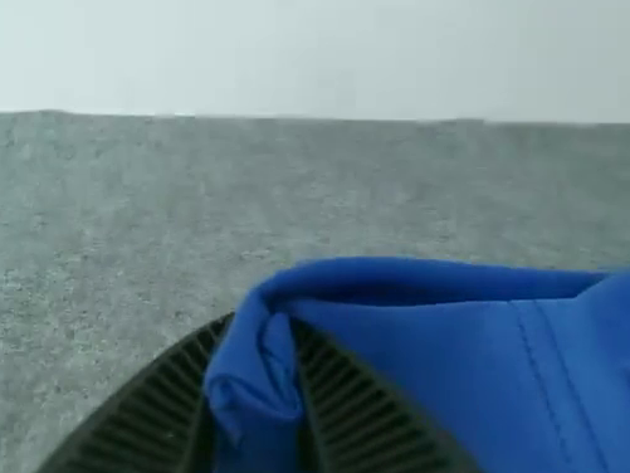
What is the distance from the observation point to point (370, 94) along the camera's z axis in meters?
0.561

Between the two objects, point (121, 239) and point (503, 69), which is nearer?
point (121, 239)

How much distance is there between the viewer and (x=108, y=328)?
1.261 ft

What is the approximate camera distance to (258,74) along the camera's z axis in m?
0.524

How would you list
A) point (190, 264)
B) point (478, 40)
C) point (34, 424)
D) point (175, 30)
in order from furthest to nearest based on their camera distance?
point (478, 40) → point (175, 30) → point (190, 264) → point (34, 424)

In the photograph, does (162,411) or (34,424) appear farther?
(34,424)

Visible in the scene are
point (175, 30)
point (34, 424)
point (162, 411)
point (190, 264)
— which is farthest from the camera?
point (175, 30)

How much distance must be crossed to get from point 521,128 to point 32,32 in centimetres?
48.1

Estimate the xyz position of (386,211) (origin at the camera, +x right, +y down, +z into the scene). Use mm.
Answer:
(63, -22, 501)

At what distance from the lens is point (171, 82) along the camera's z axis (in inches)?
20.21

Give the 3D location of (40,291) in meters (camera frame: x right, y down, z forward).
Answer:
(-0.193, 0.038, 0.393)

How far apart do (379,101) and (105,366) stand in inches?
14.16

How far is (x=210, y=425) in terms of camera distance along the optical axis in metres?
0.102

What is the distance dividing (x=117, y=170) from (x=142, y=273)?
4.44 inches

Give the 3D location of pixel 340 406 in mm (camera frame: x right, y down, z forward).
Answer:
(4, 30, 99)

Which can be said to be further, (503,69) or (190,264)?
(503,69)

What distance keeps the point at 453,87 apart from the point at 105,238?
1.193 feet

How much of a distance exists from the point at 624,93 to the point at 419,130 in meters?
0.228

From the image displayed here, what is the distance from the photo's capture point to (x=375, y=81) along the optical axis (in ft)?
1.805

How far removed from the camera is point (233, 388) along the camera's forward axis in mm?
102

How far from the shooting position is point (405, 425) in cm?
9.3

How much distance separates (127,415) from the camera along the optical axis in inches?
3.72

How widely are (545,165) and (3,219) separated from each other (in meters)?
0.497
